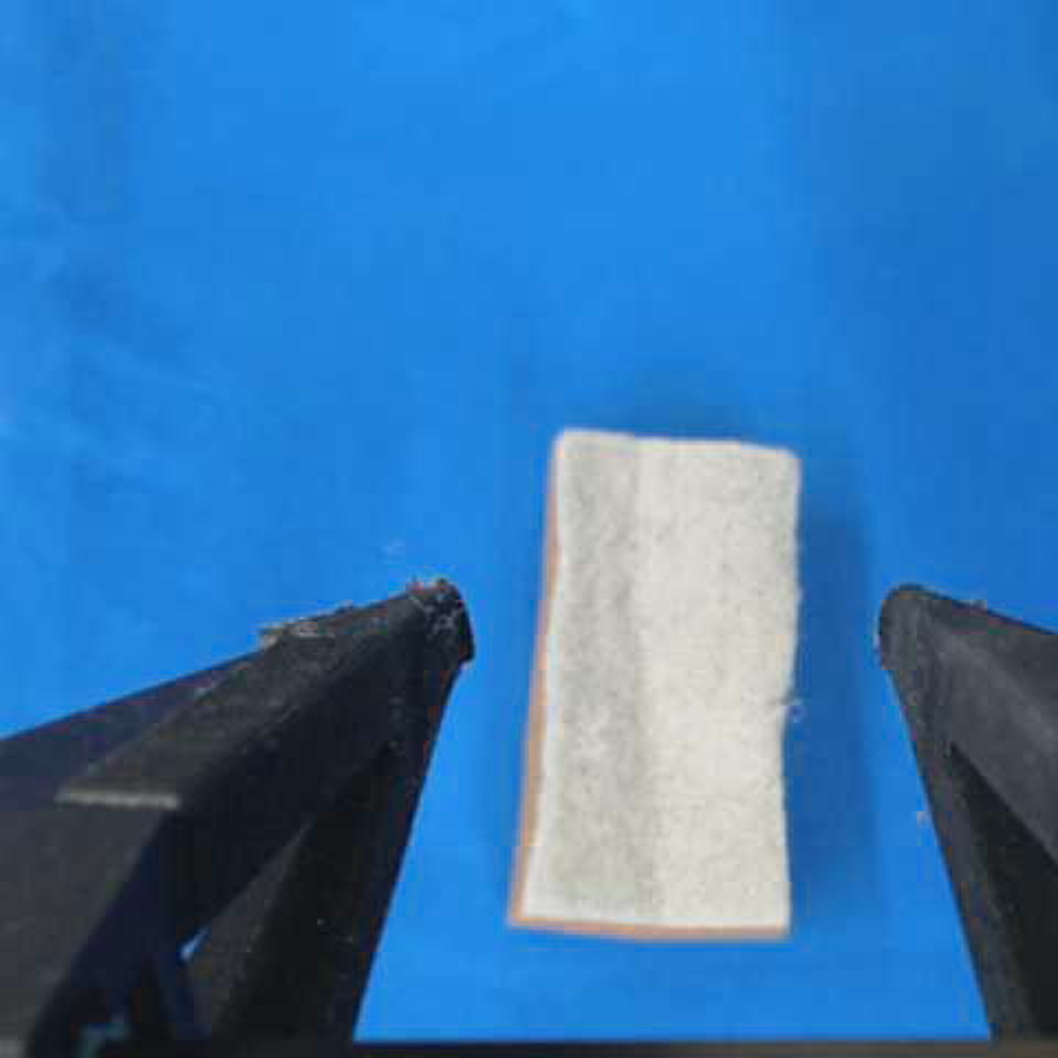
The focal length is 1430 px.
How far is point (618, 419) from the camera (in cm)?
35.5
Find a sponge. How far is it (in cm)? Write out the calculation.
Location: (668, 607)
Endpoints: (648, 938), (687, 441)
Span in pixels = √((687 - 648)² + (938 - 441)²) = 499 px
Physical span ≈ 11.0 cm
Depth = focal length · physical span / span in pixels = 1430 · 11.0 / 499 = 31.5 cm
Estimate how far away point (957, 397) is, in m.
0.37
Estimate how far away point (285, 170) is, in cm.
36.4
